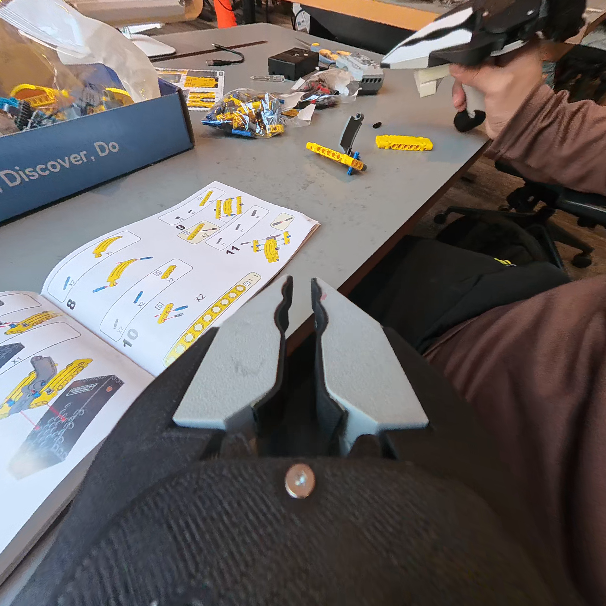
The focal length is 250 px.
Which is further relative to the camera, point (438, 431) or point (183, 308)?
point (183, 308)

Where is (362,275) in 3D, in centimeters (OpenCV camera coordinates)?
(5.4, -2.5, 23.0)

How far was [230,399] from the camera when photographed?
0.069 m

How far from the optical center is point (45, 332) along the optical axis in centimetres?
14.5

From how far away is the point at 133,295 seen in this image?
6.62 inches

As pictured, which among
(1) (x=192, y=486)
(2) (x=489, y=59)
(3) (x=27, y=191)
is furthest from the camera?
(2) (x=489, y=59)

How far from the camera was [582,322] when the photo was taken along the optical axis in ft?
0.561

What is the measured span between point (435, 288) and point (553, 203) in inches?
39.74

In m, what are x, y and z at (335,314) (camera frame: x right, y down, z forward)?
(0.013, 0.005, 0.102)

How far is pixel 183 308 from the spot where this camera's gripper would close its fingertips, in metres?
0.081

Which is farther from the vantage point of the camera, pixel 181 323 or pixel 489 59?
pixel 489 59

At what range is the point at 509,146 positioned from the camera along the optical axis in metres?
0.342

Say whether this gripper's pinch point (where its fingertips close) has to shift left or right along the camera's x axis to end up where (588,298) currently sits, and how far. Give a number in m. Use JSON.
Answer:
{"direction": "right", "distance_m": 0.210}

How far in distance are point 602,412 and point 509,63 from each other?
0.381 metres

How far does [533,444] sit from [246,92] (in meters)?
0.464

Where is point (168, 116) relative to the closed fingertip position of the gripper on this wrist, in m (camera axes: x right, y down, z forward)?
(-0.142, -0.182, 0.116)

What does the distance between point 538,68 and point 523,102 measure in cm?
3.4

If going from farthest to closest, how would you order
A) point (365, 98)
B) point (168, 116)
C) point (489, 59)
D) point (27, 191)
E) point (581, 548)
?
point (365, 98) > point (489, 59) > point (168, 116) > point (27, 191) > point (581, 548)

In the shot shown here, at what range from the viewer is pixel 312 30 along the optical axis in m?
0.804

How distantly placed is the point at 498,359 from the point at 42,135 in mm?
391

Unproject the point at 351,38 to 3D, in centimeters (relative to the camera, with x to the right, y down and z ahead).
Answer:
(13.1, -70.9, 68.1)

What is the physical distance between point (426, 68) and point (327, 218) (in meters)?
0.254

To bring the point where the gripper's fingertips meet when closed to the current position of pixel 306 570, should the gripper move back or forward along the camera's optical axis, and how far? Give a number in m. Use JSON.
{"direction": "back", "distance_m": 0.113}

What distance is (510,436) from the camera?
0.148m

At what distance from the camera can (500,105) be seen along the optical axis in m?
0.317

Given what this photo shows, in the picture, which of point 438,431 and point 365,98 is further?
point 365,98

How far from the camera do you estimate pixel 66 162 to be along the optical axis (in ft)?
0.734
